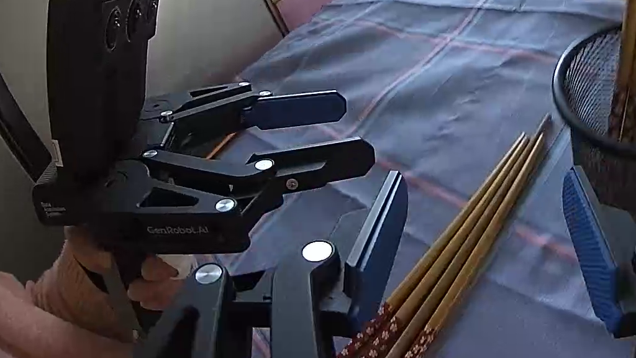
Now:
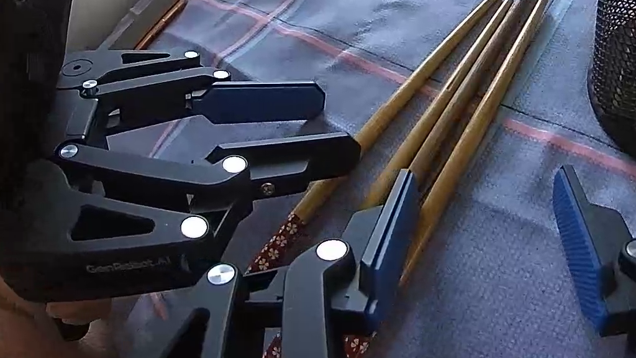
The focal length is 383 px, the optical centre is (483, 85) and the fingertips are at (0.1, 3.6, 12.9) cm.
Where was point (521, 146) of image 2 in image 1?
[525, 246]
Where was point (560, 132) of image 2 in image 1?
[552, 238]
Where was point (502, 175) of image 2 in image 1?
[511, 265]
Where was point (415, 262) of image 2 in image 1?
[440, 327]
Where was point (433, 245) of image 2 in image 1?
[454, 314]
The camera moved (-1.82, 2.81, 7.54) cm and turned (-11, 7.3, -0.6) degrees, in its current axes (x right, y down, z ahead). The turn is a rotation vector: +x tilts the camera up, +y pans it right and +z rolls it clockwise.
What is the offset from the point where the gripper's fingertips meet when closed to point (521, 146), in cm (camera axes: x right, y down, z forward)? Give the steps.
Same point in image 1: (525, 246)
Lens distortion: small
Without the rotation = (525, 246) rotated by (11, -7.3, 0.6) degrees = (474, 164)
Disparity in x = 474 - 521 = -47 px
Pixels from centre = 474 - 483 = -9 px
Depth = (focal length · move right - pixels from centre · move ahead) / disparity = (383 · (-1.82) - (-9) · 7.54) / (-47) = (-697.06 - (-67.86)) / (-47) = -629.2 / (-47) = 13.4 cm
Right of the camera = (x - centre x) · depth / focal length = (521 - 483) · 13.4 / 383 = 1.3 cm
Down from the camera = (y - centre y) · depth / focal length = (146 - 85) · 13.4 / 383 = 2.1 cm
From the fingertips = (right, down, depth) - fingertips = (1.3, 2.1, 13.4) - (0.1, 3.6, 12.9) = (1.2, -1.5, 0.5) cm
Would closing now pinch that exact spot? maybe
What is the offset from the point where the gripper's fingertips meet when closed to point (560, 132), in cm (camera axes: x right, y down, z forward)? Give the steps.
Same point in image 1: (552, 238)
Lens distortion: small
Without the rotation = (552, 238) rotated by (11, -7.3, 0.6) degrees = (499, 157)
Disparity in x = 499 - 560 = -61 px
Pixels from centre = 499 - 483 = 16 px
Depth = (focal length · move right - pixels from centre · move ahead) / disparity = (383 · (-1.82) - 16 · 7.54) / (-61) = (-697.06 - 120.64) / (-61) = -817.7 / (-61) = 13.4 cm
Right of the camera = (x - centre x) · depth / focal length = (560 - 483) · 13.4 / 383 = 2.7 cm
Down from the camera = (y - centre y) · depth / focal length = (132 - 85) · 13.4 / 383 = 1.6 cm
From the fingertips = (right, down, depth) - fingertips = (2.7, 1.6, 13.4) - (0.1, 3.6, 12.9) = (2.6, -2.0, 0.5) cm
Would closing now pinch that exact spot? maybe
